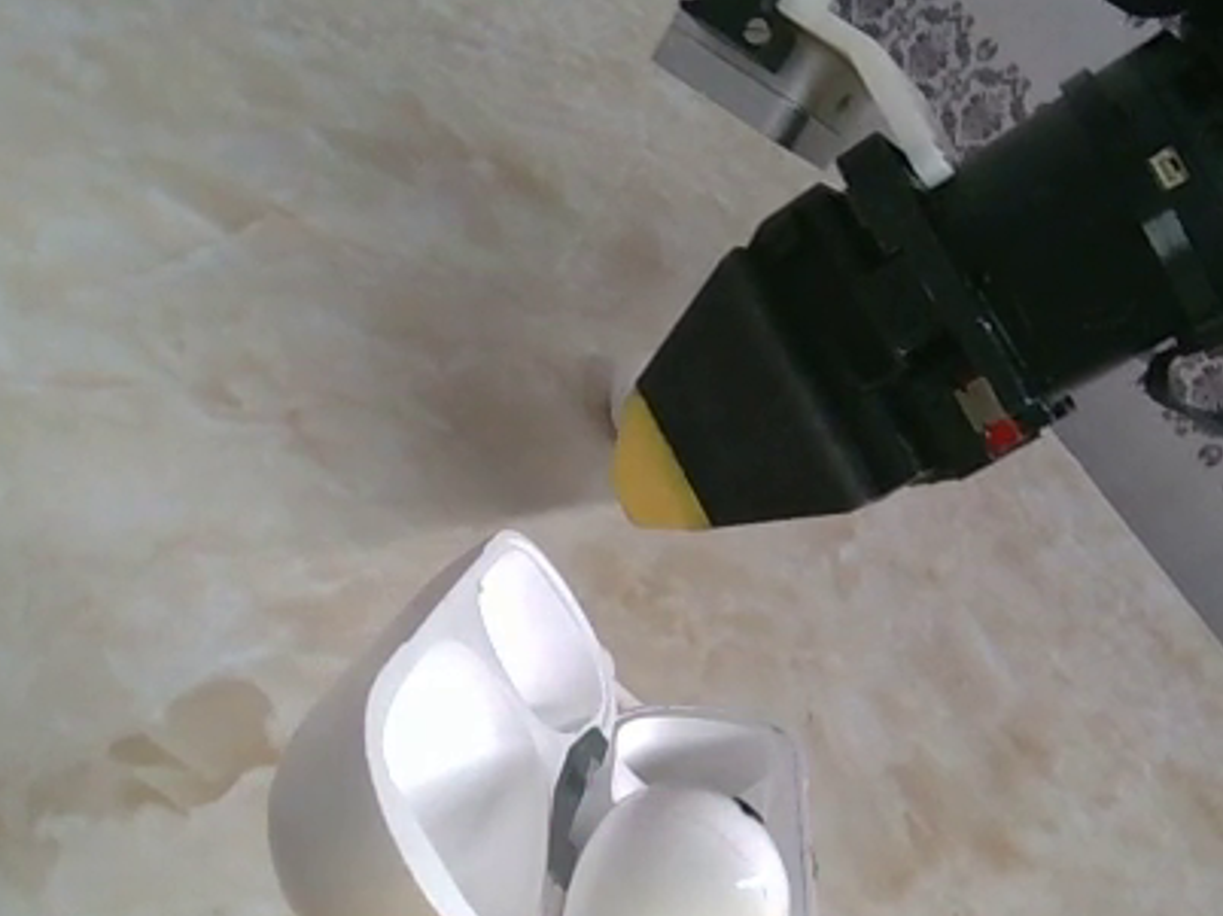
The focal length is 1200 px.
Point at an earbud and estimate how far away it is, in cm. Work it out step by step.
Location: (679, 893)
Endpoints: (564, 909), (789, 909)
Size in the image = 789 - 564 = 225 px
Actual size ~ 1.5 cm
Depth = focal length * actual size / size in the image = 1200 * 1.5 / 225 = 8.0 cm
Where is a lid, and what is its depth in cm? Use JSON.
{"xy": [421, 771], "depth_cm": 8.0}
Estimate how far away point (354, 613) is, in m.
0.313
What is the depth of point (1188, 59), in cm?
22.8
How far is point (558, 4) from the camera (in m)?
0.655
